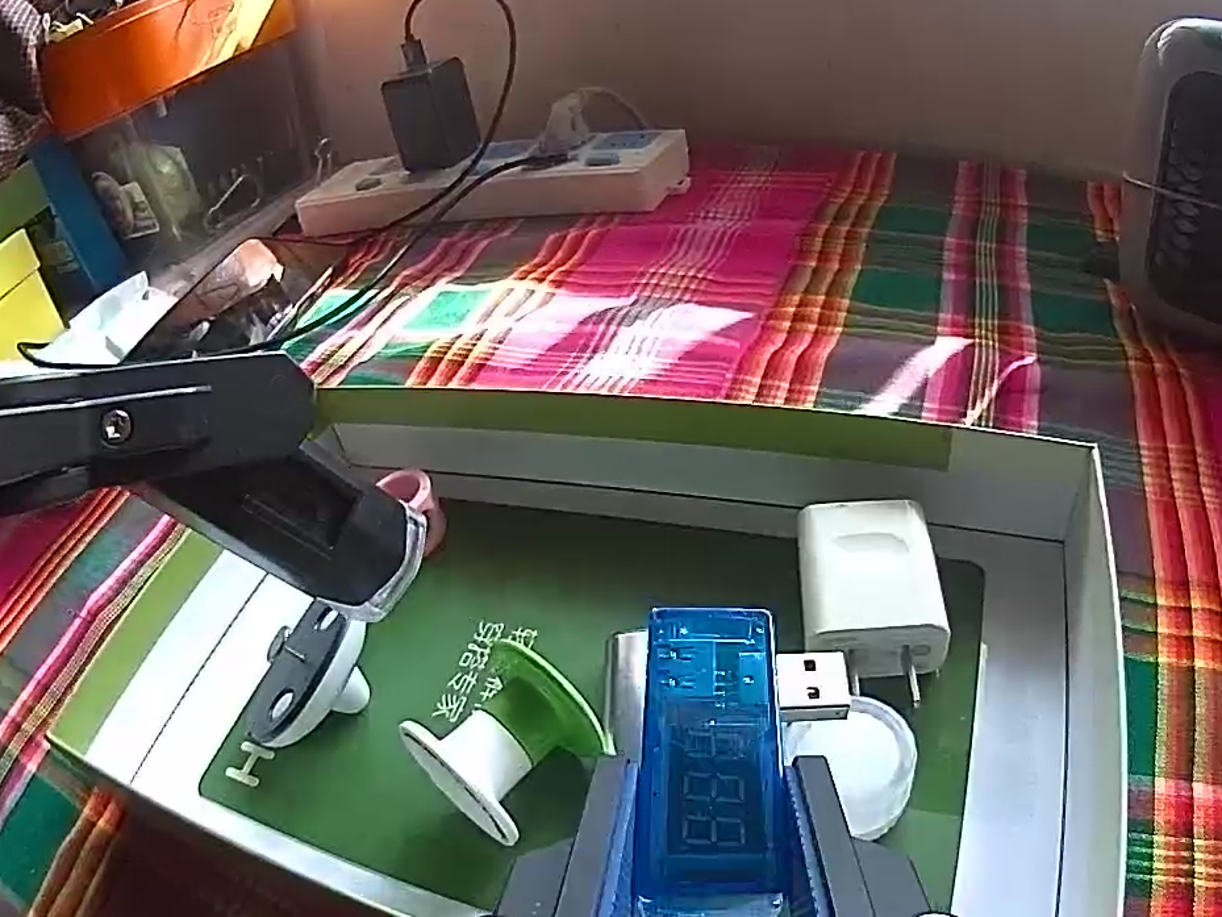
**Question:** To grasp the white charger near (871, 578), what opening width is needed?
**Answer:** 3 centimetres

**Question:** Report the point-to-point distance between the white power strip near (622, 167) and the green-and-white suction hook near (534, 715).
**Answer:** 33 centimetres

